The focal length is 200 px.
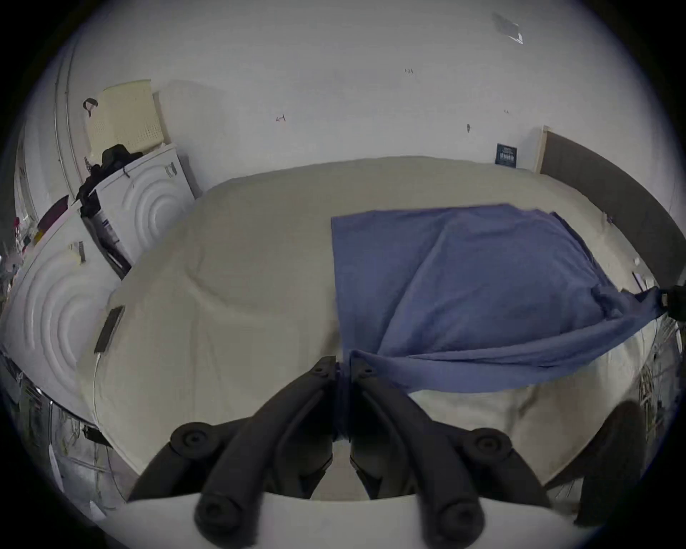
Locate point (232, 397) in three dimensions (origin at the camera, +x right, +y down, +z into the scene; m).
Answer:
(-0.132, 0.145, 0.189)

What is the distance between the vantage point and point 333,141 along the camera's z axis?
0.880 m

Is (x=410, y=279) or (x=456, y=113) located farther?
(x=456, y=113)

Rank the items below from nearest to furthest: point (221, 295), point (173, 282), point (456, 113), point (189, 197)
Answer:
point (221, 295) → point (173, 282) → point (456, 113) → point (189, 197)

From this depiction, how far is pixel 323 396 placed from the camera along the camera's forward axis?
7.4cm

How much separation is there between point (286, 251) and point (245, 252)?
97mm

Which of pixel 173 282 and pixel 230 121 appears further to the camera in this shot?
pixel 230 121

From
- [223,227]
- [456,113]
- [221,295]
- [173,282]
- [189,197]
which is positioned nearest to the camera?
[221,295]

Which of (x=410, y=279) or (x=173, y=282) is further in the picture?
(x=173, y=282)

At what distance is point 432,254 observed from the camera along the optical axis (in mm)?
270

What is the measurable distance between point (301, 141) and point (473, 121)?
0.945m

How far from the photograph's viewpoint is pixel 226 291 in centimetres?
30.9

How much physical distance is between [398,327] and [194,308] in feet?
1.069

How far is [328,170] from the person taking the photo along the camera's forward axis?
0.773m

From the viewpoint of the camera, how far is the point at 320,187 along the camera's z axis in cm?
60.4

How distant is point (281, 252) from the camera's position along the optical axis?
36.6 centimetres

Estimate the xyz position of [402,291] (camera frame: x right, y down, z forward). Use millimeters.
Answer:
(73, 20, 244)

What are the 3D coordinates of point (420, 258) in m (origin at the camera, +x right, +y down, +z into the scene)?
(0.109, -0.024, 0.275)

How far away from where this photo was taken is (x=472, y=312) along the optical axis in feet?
0.662

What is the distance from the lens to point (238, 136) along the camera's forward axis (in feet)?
2.701

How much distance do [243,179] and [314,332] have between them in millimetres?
988

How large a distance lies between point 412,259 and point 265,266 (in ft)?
0.804

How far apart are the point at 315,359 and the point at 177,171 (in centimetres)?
120.6
